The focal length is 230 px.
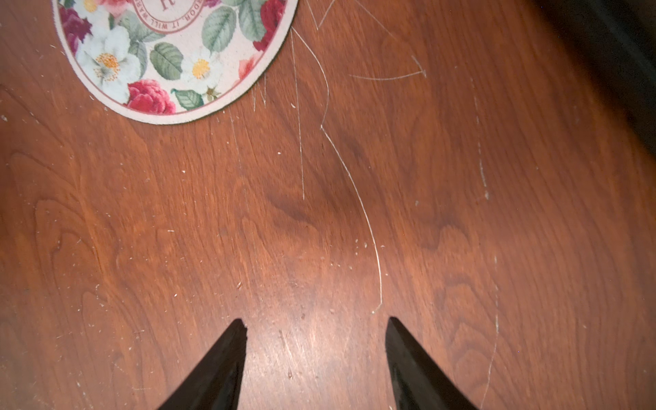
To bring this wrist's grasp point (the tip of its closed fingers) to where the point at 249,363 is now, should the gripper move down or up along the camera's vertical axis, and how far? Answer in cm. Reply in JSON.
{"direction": "down", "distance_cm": 5.2}

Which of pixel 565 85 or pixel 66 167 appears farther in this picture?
pixel 66 167

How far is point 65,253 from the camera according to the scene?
0.17 meters

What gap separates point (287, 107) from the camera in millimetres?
145

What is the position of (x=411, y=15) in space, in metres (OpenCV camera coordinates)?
(0.054, -0.101, 0.133)

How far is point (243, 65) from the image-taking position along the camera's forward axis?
0.479 ft

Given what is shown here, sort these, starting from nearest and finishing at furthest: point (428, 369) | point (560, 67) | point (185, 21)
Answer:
point (428, 369)
point (560, 67)
point (185, 21)

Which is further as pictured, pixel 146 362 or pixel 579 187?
pixel 146 362

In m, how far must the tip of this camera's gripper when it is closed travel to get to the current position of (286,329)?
0.07

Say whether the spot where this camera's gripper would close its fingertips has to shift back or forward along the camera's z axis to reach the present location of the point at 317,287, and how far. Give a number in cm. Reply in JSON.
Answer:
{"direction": "forward", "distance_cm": 5.3}

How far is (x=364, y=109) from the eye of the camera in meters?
0.14

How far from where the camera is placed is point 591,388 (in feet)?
0.43

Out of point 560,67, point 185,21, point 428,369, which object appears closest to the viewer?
point 428,369

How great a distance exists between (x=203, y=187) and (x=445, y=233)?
0.515ft

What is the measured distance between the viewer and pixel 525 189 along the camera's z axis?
0.13 m

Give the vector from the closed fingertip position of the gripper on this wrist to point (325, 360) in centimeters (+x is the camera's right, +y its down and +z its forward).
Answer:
(0.4, 4.6, 5.5)

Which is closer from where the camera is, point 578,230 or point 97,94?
point 578,230

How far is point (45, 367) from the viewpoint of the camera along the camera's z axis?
0.589 ft

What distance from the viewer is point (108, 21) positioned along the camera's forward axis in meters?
0.16

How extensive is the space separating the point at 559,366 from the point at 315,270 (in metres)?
0.15

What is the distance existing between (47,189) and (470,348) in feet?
1.01

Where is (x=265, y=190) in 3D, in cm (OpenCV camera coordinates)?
(-3.5, -0.7, 15.0)

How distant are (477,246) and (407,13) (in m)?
0.13

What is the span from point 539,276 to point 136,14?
0.29 metres

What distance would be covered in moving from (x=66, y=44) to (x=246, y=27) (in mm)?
133

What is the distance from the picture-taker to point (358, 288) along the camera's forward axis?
14.5 cm

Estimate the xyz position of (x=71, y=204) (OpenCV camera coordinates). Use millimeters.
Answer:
(-182, 1, 169)
